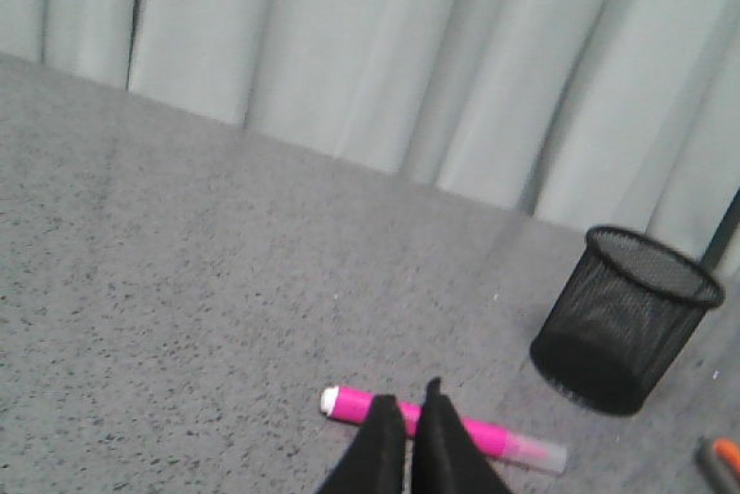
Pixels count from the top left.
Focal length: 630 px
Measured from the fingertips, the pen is 20.4 cm away.
